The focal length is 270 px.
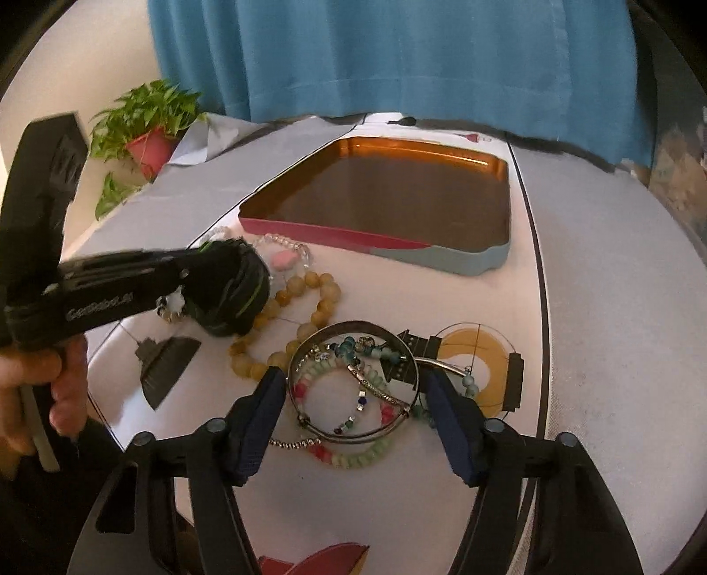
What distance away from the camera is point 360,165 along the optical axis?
0.339 metres

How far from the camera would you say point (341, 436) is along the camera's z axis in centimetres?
11.1

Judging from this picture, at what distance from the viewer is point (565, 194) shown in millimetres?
250

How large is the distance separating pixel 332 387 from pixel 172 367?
11.1cm

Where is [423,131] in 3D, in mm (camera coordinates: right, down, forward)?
(136, -329, 450)

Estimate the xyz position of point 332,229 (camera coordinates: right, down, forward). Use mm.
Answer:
(-16, -52, 200)

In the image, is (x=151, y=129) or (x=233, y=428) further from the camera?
(x=151, y=129)

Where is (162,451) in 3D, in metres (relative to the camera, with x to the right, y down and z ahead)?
(-0.058, 0.046, 0.057)

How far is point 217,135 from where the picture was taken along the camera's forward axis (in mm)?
522

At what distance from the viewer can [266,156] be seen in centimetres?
44.2

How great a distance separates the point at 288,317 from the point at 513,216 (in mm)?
218

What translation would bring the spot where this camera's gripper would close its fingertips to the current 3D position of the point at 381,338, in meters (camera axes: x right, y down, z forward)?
(0.014, -0.015, 0.017)

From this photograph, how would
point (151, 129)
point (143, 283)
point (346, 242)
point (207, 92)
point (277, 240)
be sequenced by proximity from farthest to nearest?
point (207, 92), point (151, 129), point (277, 240), point (346, 242), point (143, 283)

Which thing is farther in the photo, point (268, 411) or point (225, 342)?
point (225, 342)

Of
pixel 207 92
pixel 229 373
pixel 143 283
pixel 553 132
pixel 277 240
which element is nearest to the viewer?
pixel 143 283

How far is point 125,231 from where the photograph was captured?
34.4 cm

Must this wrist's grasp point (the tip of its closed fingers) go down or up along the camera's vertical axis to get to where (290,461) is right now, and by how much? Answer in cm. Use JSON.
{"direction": "down", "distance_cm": 3.8}

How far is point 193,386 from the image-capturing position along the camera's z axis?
0.137 m

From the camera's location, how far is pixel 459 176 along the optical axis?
29.1 cm

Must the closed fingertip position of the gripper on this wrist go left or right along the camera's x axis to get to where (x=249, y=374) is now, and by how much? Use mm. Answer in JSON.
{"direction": "left", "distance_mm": 58}

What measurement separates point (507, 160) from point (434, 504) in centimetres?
43.1

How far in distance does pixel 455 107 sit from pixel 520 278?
427 mm

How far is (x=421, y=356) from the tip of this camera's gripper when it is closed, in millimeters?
35

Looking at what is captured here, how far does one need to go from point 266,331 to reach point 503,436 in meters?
0.138

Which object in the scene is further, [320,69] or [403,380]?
[320,69]

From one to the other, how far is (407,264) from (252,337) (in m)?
0.114

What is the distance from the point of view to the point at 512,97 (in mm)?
311
